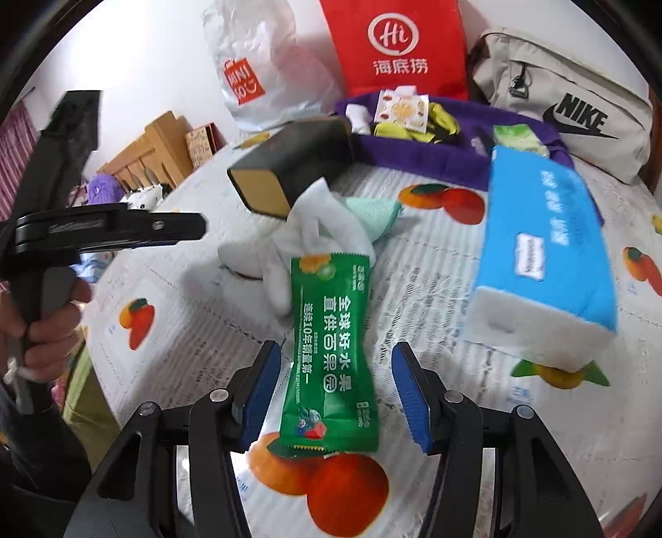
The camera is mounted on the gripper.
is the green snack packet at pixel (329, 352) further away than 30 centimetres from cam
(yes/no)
No
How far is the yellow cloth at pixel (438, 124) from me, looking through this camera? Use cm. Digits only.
26
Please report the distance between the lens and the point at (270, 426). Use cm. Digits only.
13
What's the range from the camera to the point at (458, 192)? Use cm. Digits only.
22
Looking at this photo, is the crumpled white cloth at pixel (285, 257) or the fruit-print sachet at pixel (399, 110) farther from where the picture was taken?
fruit-print sachet
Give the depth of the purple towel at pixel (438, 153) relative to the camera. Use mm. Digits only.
213
